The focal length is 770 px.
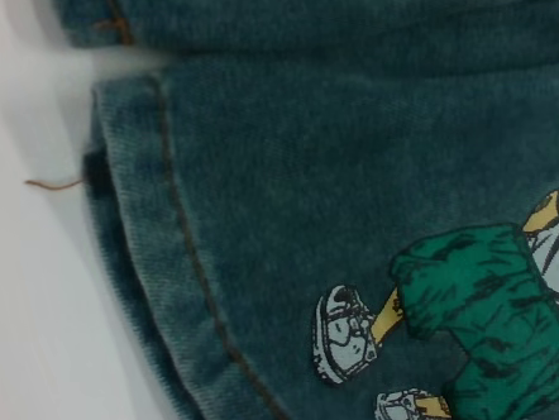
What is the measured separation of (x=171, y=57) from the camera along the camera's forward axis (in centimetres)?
21.2

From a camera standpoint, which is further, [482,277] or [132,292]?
[482,277]

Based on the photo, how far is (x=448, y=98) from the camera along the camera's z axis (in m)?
0.24

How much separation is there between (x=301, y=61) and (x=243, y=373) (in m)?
0.09

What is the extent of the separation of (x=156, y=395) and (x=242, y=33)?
10.1cm

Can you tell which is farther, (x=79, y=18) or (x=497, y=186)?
(x=497, y=186)

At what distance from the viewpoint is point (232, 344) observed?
0.669 ft

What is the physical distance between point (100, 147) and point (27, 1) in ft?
0.14

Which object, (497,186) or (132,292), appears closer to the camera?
(132,292)

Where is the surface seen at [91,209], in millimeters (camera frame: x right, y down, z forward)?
(-48, 0, 199)

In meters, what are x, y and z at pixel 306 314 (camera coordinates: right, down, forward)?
(0.008, 0.029, 0.214)

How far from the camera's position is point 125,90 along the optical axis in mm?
194

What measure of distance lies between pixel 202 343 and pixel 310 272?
1.45 inches

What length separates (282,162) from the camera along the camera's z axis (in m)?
0.22

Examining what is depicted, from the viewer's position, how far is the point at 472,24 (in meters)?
0.25

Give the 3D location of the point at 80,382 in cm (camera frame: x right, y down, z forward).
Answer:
(-4.9, 4.3, 19.1)

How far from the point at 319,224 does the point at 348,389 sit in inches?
1.87

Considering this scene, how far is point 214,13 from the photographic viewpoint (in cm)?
21.5

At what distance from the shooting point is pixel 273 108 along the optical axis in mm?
218

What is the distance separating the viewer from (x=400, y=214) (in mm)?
233
